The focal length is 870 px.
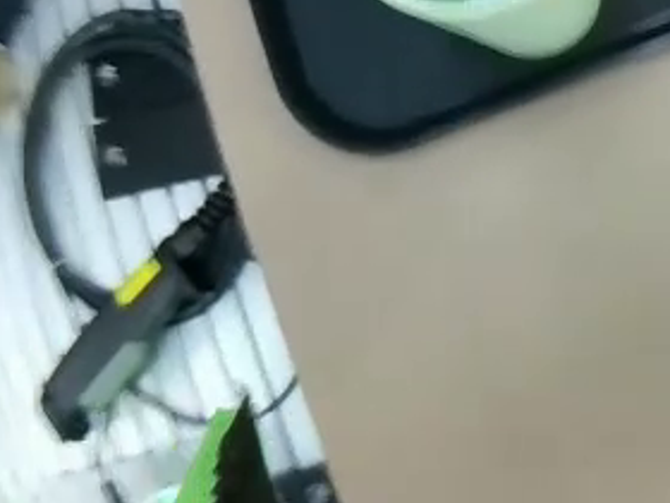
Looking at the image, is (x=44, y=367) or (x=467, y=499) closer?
(x=467, y=499)

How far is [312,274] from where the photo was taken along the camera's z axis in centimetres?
44.8

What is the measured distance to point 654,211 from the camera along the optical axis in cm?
38.2

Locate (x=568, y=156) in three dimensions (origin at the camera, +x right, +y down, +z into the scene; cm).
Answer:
(10.9, -4.4, 39.6)

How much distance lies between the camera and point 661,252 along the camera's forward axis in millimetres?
383

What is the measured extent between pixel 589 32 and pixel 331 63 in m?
0.129

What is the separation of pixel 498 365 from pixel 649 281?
3.30 inches

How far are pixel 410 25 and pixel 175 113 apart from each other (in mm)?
256

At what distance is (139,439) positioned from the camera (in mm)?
668

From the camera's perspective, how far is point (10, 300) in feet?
2.333

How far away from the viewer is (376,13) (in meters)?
0.419

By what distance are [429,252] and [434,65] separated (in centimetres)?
9.1

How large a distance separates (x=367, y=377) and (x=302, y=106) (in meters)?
0.140

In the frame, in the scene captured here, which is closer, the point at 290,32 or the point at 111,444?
the point at 290,32

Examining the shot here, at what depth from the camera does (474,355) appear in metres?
0.420

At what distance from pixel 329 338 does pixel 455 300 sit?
0.071m

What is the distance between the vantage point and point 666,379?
0.386 metres

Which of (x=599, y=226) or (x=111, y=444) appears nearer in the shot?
(x=599, y=226)

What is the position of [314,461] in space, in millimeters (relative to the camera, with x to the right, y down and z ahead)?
(-17, 147, 604)

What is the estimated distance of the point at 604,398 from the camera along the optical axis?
1.305ft

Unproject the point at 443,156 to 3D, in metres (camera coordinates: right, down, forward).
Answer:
(0.052, -0.046, 0.418)
